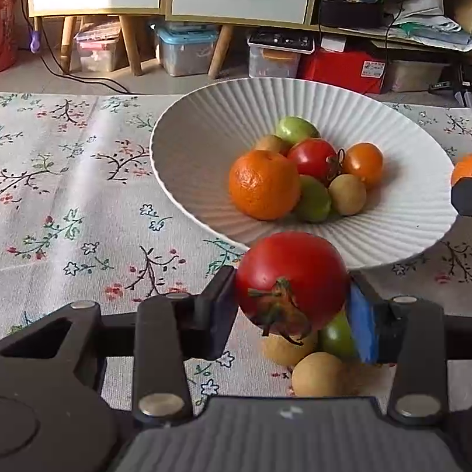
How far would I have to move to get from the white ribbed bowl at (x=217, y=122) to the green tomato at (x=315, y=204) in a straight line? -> 10.3 cm
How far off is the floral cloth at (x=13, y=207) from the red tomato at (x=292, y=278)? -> 22.0 cm
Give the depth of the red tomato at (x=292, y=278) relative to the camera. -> 13.1 cm
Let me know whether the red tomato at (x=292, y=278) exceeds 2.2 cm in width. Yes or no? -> yes
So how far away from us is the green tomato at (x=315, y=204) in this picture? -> 27.0 cm
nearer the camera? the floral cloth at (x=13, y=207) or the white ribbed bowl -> the floral cloth
